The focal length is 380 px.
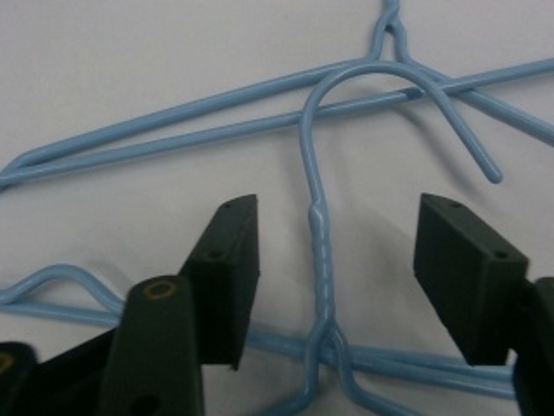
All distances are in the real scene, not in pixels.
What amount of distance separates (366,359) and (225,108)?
0.318 ft

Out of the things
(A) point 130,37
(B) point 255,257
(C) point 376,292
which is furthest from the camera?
(A) point 130,37

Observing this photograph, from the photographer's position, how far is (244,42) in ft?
0.471

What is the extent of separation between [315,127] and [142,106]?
6.4cm

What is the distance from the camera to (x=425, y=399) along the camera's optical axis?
10.8cm

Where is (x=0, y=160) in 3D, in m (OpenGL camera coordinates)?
(-0.099, 0.017, -0.142)

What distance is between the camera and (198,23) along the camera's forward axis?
0.484 ft

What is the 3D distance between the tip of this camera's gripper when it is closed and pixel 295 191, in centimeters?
2.3

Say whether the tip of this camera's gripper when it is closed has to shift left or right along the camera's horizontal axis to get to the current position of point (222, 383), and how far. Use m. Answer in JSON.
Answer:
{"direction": "left", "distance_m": 0.033}

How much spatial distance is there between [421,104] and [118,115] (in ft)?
0.360

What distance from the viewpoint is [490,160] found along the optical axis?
0.394ft

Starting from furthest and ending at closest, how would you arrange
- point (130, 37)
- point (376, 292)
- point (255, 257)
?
point (130, 37) > point (376, 292) > point (255, 257)

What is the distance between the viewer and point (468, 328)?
7.1cm

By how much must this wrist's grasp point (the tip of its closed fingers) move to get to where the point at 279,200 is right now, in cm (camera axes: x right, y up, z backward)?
(-1.6, 0.9, -1.6)

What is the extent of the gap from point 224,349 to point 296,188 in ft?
0.215

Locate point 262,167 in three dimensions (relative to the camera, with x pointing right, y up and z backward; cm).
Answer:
(-0.5, 1.4, -13.1)

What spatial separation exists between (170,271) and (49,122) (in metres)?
0.074

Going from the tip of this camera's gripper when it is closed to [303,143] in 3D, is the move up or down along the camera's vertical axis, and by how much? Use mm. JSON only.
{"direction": "up", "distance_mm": 28}

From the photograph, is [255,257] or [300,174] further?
[300,174]

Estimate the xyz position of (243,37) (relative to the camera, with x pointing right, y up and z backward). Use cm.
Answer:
(-1.3, 6.5, -14.4)

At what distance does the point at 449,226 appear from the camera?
77mm

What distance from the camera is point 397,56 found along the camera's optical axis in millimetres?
135

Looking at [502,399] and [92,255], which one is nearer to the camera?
[502,399]

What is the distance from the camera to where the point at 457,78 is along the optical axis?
129mm

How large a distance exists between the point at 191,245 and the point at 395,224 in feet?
0.222

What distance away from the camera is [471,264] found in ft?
0.227
